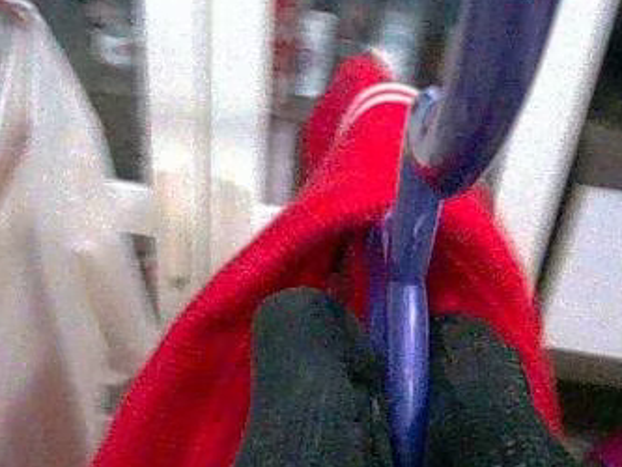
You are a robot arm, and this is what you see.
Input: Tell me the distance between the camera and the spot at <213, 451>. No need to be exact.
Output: 12cm.
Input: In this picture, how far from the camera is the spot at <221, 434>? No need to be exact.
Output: 12cm.
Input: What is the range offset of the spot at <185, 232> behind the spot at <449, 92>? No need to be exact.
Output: 74cm.
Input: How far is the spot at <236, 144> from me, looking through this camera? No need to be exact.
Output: 75cm.
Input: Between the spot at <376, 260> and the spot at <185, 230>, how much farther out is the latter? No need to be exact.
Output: 71cm.
